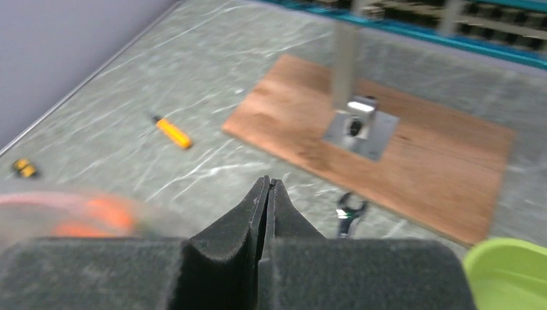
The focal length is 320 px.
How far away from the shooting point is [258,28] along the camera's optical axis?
74.3 cm

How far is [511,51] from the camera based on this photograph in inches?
8.25

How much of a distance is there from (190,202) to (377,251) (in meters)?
0.508

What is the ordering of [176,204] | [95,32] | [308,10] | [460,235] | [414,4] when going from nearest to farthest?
[414,4], [308,10], [460,235], [176,204], [95,32]

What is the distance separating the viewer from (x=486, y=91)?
0.564m

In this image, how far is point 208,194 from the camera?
0.520 m

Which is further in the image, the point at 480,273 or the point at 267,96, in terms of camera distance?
the point at 267,96

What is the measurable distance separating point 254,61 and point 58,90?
44.5 centimetres

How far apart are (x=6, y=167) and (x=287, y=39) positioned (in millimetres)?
608

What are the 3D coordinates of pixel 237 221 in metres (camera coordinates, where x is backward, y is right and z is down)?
(-0.093, -0.010, 0.019)

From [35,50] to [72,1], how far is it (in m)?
0.128

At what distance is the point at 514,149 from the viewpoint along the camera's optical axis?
1.624 feet

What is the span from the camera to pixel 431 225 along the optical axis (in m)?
0.439

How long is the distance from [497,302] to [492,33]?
1.110 feet

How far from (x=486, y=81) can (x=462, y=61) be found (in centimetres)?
6.2

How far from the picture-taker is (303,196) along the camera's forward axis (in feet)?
1.632

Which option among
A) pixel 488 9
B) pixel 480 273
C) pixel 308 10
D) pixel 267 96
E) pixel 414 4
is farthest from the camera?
pixel 267 96

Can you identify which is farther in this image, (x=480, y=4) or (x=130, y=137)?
(x=130, y=137)

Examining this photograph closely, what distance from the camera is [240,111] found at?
59.5cm

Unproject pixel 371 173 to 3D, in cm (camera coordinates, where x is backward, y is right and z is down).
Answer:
(-49.2, 15.2, 2.9)

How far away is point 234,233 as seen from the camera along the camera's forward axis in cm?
8.3

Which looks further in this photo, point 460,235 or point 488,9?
point 460,235

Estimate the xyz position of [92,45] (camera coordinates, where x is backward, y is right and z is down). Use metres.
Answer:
(-0.747, -0.422, -0.255)
